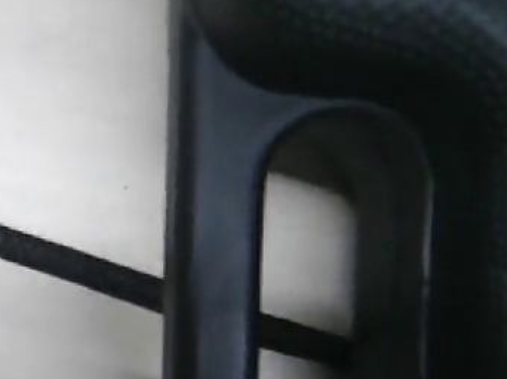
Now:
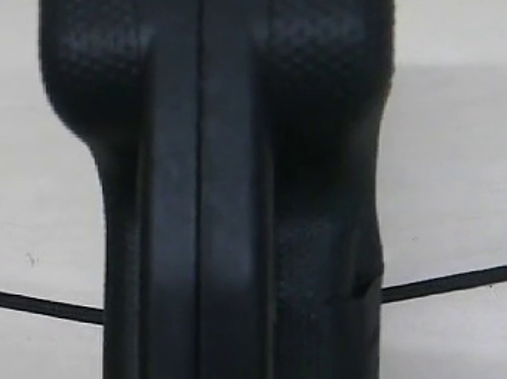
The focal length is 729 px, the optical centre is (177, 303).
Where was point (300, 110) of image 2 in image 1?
moved
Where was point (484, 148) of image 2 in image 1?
out of view
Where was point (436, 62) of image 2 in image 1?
out of view
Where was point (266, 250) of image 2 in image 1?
moved
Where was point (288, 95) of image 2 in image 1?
moved
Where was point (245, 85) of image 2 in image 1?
moved
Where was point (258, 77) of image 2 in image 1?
moved
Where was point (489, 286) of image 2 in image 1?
out of view
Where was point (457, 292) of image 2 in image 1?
out of view
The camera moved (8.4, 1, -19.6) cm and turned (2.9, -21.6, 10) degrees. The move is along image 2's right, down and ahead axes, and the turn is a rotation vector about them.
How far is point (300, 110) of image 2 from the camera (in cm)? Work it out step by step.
In image 1: it moved, so can't triangulate
Depth by eye ≈ 12.2 cm
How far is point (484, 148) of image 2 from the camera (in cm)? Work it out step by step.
In image 1: out of view, so can't triangulate
Depth by eye ≈ 30.7 cm
